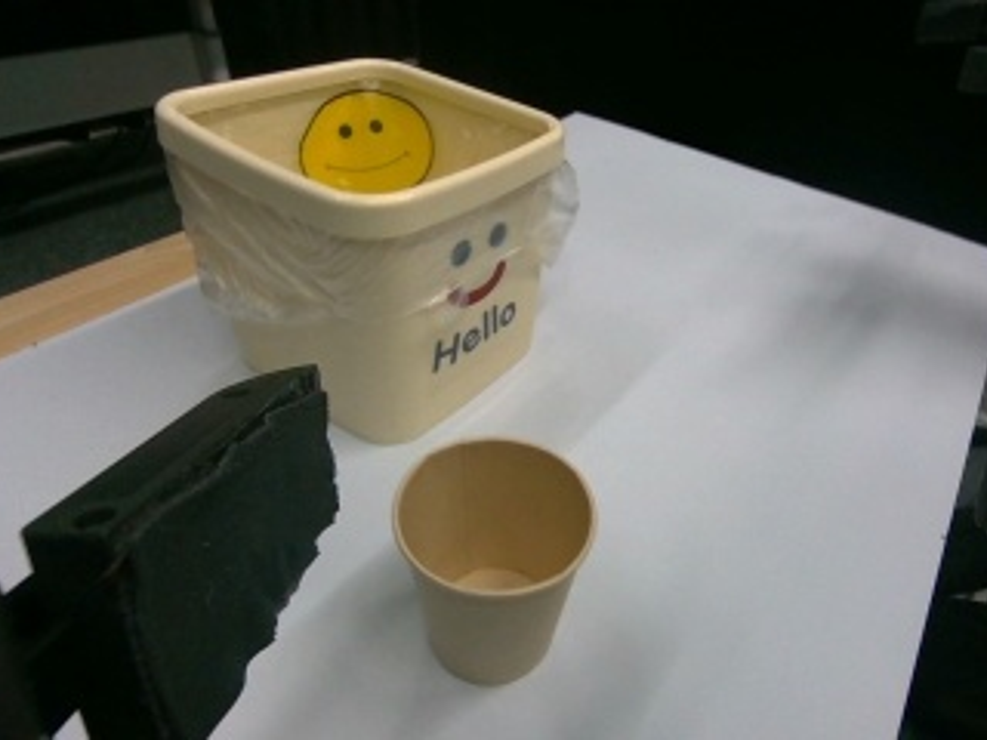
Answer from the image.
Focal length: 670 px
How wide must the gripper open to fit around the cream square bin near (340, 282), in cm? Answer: 20.6 cm.
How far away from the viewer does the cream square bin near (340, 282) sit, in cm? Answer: 30.1 cm.
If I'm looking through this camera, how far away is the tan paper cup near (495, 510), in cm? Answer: 29.1 cm.
